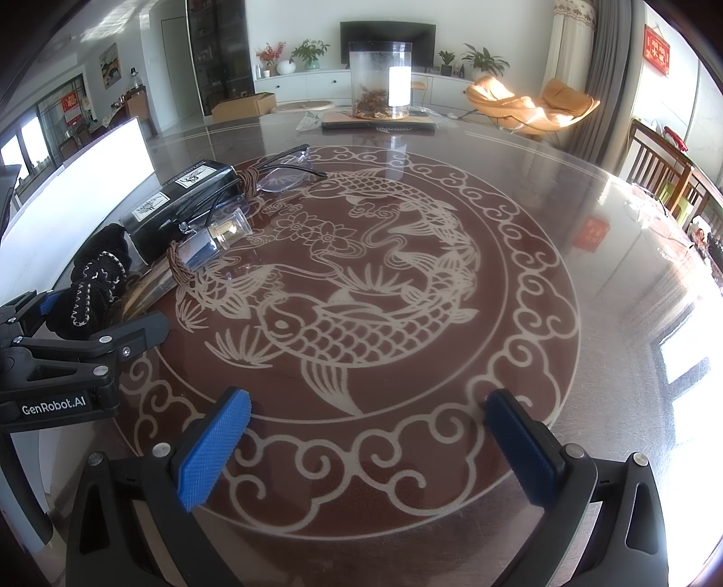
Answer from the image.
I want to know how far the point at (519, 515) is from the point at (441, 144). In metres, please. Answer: It comes to 0.359 m.
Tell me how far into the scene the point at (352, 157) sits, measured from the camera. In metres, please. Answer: That's 0.256 m.
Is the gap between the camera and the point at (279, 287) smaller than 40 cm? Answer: yes
